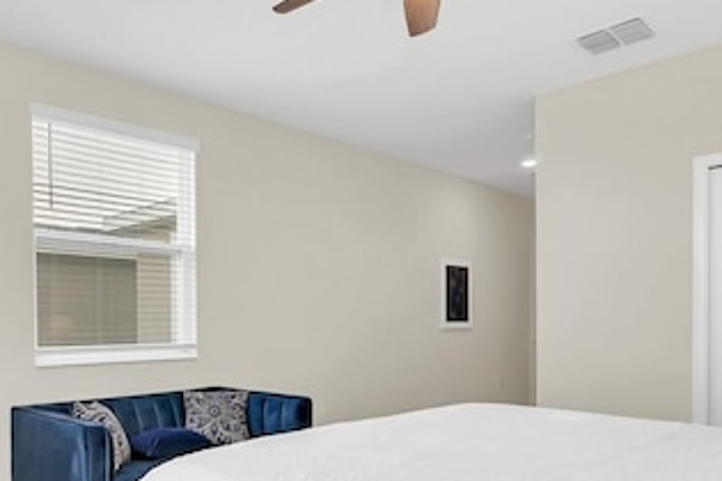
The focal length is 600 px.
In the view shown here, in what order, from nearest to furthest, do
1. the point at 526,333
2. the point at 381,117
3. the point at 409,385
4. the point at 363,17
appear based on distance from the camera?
the point at 363,17
the point at 381,117
the point at 409,385
the point at 526,333

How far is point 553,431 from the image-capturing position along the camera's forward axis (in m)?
2.28

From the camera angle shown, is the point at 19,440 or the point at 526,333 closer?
the point at 19,440

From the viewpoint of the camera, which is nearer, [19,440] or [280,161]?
[19,440]

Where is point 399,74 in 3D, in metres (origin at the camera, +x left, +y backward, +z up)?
(-0.18, -4.16, 1.01)

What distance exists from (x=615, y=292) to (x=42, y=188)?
3644mm

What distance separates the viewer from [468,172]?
6.76m

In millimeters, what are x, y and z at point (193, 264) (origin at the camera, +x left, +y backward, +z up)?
(1164, -4037, -163)

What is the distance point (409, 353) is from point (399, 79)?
277 cm

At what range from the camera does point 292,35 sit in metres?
3.49

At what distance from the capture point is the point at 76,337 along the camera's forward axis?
335 cm

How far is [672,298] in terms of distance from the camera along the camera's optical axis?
418 centimetres

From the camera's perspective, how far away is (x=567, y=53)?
4125 millimetres

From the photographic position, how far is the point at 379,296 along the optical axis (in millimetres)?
5734

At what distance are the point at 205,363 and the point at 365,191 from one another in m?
2.37

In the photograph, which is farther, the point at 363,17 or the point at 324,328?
the point at 324,328

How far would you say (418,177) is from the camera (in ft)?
20.9

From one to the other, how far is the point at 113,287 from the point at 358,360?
8.22ft

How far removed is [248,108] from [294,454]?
3313 millimetres

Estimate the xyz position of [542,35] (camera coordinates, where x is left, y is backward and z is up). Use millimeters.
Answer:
(-907, -3841, 1072)

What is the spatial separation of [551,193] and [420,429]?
111 inches

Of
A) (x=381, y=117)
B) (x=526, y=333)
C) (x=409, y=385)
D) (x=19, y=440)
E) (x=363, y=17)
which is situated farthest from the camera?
(x=526, y=333)

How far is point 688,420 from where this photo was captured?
4.02m
